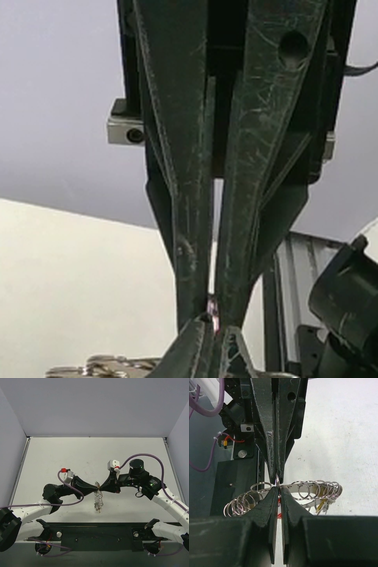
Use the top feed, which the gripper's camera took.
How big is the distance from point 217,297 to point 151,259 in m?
0.546

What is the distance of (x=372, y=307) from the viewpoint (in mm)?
445

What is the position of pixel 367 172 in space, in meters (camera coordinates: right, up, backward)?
(0.225, 0.020, -0.765)

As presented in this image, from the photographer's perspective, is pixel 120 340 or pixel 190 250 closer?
pixel 190 250

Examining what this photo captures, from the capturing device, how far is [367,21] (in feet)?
2.264

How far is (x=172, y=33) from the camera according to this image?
0.539ft

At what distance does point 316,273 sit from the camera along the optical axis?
73.7 cm

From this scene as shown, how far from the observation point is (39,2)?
722 mm

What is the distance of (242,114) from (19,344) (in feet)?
1.419

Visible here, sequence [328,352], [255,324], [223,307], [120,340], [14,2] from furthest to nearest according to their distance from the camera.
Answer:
[14,2], [255,324], [120,340], [328,352], [223,307]

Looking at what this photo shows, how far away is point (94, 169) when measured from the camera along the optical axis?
0.795 m

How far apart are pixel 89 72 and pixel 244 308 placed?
0.624 metres

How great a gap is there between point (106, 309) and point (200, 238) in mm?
459

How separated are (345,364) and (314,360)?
7.9 centimetres

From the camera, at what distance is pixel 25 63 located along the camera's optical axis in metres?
0.750

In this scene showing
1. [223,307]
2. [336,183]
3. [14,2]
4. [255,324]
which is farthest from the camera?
[336,183]

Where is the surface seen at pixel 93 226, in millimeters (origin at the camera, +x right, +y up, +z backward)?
(-113, -45, -744)

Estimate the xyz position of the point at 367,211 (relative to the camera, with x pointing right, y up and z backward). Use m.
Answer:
(0.232, -0.029, -0.784)

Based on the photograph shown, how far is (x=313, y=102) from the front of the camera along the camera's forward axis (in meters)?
0.194

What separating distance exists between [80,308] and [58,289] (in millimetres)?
37

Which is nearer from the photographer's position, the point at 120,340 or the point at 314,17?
the point at 314,17

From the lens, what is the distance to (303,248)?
2.582ft

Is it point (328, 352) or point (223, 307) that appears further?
point (328, 352)
